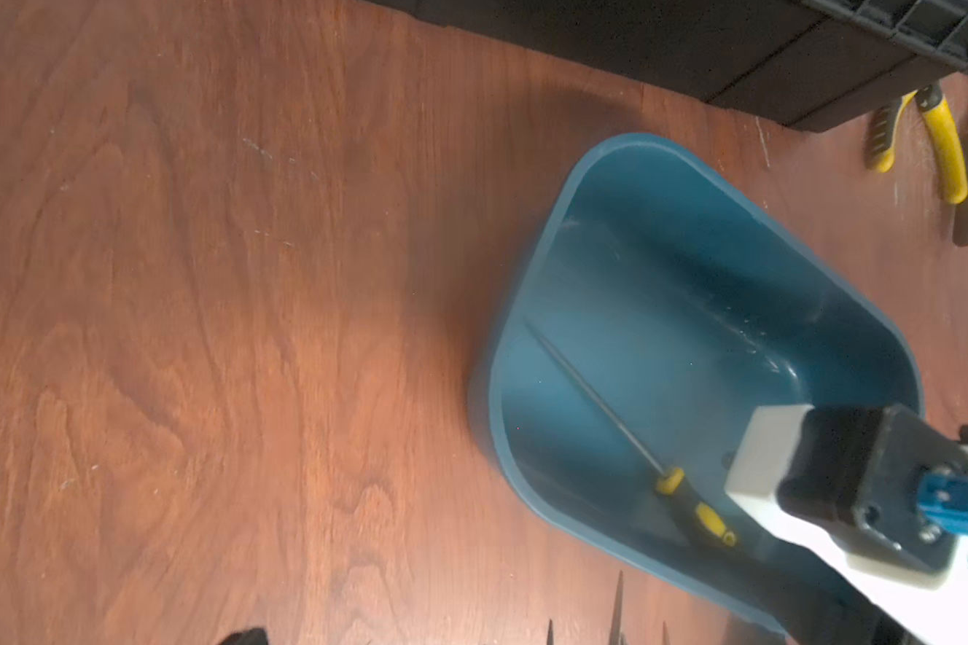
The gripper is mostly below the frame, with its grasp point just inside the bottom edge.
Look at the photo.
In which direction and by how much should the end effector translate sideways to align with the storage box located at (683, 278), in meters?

0.104 m right to line up with the storage box located at (683, 278).

